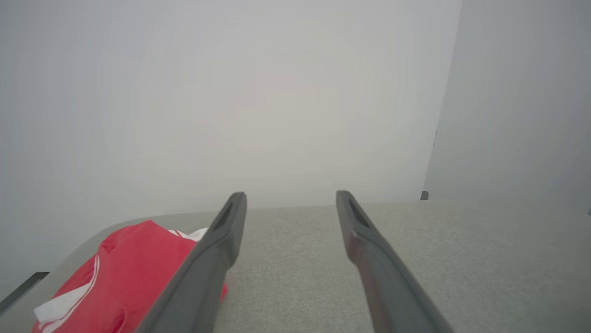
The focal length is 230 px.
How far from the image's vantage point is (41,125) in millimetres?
503

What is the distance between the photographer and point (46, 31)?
430mm

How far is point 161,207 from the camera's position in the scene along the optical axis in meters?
0.622

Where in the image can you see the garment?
(129, 278)
